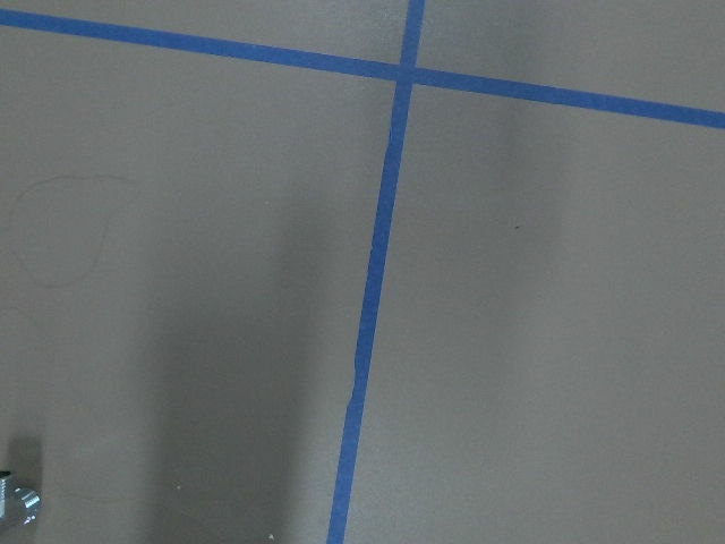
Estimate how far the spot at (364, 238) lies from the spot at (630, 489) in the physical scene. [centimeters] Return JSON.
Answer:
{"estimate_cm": 22.7}
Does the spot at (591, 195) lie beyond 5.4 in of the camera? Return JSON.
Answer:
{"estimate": true}
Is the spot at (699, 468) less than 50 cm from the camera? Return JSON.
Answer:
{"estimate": true}
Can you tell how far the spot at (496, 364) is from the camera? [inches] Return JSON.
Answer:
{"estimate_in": 12.8}
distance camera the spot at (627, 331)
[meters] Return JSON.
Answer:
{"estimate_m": 0.324}
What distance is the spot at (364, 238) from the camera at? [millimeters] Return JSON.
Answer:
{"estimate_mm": 325}
